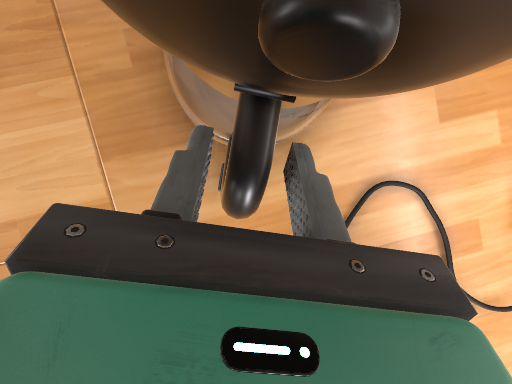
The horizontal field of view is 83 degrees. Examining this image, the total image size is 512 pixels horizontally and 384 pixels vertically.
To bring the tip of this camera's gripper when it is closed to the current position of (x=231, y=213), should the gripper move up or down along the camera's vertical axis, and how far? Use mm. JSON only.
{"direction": "down", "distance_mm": 35}

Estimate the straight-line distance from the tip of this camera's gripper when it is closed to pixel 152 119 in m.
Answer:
0.184

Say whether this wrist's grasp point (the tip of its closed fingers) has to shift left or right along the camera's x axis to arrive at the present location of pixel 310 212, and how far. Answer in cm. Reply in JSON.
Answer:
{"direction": "right", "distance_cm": 2.4}

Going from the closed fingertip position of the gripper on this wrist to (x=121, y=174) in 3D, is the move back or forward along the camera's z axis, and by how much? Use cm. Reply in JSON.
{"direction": "forward", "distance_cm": 14.2}

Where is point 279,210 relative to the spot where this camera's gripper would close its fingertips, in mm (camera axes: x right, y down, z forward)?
(30, 45, 167)

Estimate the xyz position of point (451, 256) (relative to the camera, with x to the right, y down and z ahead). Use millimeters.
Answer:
(237, 78, 352)

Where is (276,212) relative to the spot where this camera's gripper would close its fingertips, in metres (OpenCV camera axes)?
(0.026, 0.047, 0.166)

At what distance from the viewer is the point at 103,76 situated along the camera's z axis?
0.969 ft

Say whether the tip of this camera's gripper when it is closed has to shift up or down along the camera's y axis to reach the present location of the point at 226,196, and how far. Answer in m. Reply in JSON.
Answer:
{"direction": "down", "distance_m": 0.026}

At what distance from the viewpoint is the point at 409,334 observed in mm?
64

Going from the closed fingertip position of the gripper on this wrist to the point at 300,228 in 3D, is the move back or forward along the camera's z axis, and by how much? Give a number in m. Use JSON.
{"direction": "back", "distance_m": 0.043}

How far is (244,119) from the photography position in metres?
0.137

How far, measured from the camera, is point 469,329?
68 millimetres

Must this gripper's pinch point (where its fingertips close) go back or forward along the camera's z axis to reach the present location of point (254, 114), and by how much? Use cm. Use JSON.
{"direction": "back", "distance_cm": 2.8}

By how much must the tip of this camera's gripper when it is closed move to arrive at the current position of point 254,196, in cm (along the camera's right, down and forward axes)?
(0.2, 2.6, -1.8)

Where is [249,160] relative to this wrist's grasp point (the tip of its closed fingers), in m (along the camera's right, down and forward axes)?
(0.000, 0.009, -0.027)

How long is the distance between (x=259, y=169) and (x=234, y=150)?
1.5 cm

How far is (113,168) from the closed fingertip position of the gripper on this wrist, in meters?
0.203

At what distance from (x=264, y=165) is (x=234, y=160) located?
0.015 meters

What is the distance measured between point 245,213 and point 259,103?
57 millimetres
